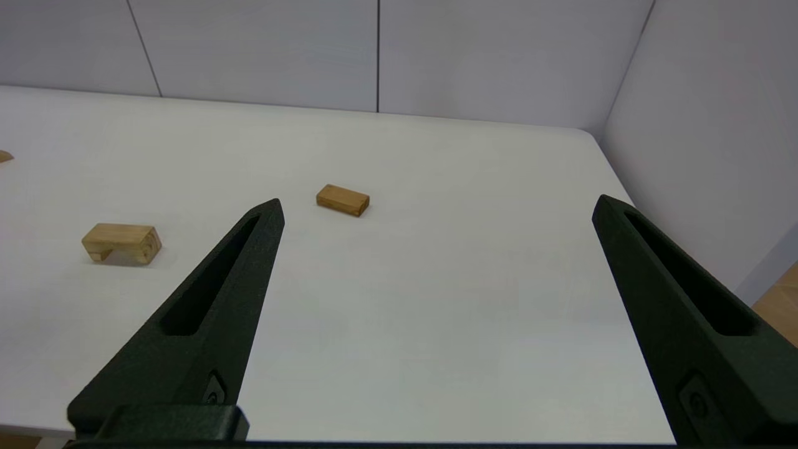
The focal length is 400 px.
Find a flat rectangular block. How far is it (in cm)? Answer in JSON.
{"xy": [342, 199], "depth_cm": 47.4}
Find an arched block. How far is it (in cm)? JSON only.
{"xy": [121, 243], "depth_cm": 38.1}
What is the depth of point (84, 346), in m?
0.33
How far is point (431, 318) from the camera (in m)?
0.36
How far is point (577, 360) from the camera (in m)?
0.34
